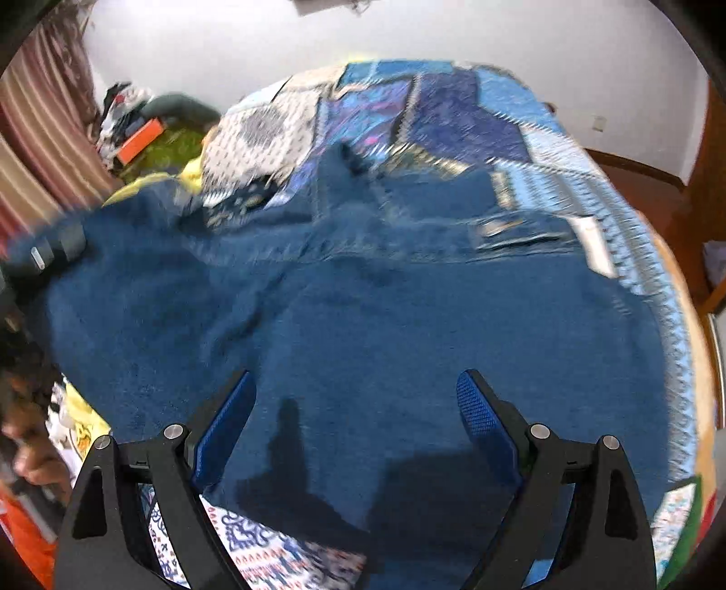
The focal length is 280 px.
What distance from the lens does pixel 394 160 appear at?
0.328m

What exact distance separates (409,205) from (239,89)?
158.0 cm

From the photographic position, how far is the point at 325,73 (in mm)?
522

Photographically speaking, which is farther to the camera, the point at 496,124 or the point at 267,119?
the point at 267,119

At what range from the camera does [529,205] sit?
0.881ft

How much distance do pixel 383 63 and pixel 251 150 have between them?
41.9 cm

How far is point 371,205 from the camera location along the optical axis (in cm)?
24.6

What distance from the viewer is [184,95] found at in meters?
1.029

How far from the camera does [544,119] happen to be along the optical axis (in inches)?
15.71

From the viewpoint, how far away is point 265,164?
1.603 feet

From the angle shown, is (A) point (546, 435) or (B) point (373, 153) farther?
(B) point (373, 153)

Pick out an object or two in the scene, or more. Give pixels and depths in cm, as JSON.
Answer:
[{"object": "orange box", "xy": [140, 140], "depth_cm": 95.6}, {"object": "blue patchwork quilt", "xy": [453, 105], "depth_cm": 38.2}]

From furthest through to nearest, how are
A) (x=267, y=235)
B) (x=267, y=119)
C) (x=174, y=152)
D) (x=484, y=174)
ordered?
(x=174, y=152), (x=267, y=119), (x=267, y=235), (x=484, y=174)

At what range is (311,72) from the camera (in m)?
0.532

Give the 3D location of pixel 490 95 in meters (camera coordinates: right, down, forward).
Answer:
(0.281, -0.425, 0.406)

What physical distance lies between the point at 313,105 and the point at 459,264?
49.3 centimetres

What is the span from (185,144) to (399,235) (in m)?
1.673

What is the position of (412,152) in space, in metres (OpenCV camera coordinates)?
(0.081, -0.205, 0.339)
